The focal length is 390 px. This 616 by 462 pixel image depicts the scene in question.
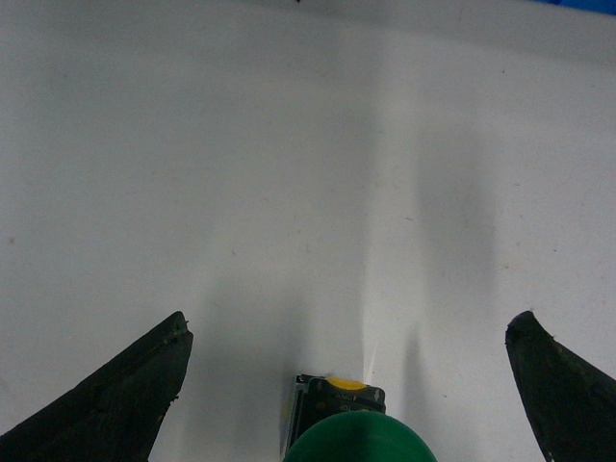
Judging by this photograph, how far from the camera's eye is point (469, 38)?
8.02 inches

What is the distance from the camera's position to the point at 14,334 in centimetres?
15.0

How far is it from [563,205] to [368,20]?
0.444 feet

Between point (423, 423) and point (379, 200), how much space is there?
0.097 metres

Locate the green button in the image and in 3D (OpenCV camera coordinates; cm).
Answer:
(348,431), at (0.7, 4.4, 8.7)

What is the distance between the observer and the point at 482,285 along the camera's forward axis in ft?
0.575

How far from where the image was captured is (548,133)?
197mm

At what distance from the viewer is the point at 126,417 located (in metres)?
0.073

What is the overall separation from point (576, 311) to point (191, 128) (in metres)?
0.197

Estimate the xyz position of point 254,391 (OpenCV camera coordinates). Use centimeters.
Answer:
(-2.4, 6.1, 15.4)

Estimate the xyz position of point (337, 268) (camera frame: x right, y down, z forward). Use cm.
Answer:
(0.9, 1.3, 16.9)

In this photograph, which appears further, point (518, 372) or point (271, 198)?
point (271, 198)

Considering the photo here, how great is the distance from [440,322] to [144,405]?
126 millimetres

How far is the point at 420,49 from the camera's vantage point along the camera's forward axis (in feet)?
0.652

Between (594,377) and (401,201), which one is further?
(401,201)

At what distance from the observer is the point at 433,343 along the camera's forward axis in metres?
0.166

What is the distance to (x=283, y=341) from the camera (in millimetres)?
160

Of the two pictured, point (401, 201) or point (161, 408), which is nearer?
point (161, 408)
